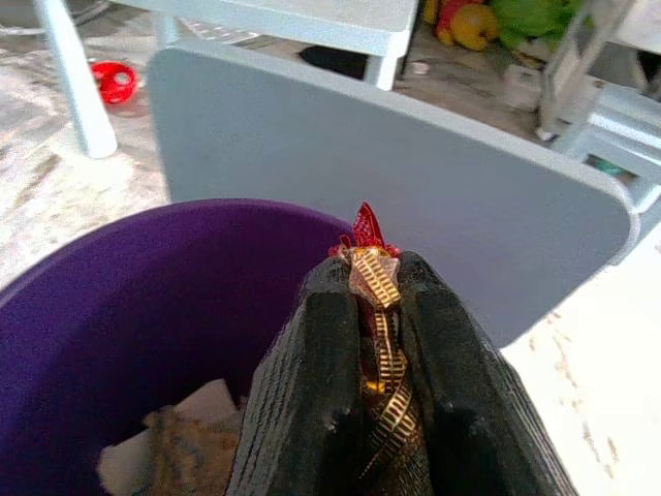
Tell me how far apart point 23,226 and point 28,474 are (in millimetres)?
874

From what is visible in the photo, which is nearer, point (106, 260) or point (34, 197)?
point (106, 260)

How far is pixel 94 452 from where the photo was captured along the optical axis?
1.035ft

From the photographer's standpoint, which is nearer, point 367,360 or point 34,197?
point 367,360

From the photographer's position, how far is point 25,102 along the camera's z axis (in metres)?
1.150

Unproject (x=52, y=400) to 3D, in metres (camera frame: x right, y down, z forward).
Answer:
(-0.176, 0.099, 0.265)

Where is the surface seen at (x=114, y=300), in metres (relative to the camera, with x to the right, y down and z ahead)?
(-0.149, 0.039, 0.289)

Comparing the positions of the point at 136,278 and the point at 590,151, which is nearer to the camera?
the point at 136,278

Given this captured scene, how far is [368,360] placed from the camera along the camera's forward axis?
68 millimetres

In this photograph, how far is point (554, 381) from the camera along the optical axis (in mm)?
924

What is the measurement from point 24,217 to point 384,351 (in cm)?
112.7

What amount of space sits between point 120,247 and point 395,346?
250 mm

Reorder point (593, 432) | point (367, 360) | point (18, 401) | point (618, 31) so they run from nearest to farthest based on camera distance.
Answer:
1. point (367, 360)
2. point (18, 401)
3. point (593, 432)
4. point (618, 31)

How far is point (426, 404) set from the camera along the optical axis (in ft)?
0.193

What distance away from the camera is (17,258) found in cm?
89.2

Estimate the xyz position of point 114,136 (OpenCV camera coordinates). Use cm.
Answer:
(-57.4, -28.4, 111.5)

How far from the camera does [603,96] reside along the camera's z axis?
1115 mm

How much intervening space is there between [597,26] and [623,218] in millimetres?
1247

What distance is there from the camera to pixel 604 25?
119.1cm

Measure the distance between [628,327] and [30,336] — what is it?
1.214 m

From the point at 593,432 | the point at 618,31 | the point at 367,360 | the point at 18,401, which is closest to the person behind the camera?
the point at 367,360

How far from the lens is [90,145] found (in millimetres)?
1028

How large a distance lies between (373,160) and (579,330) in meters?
0.916
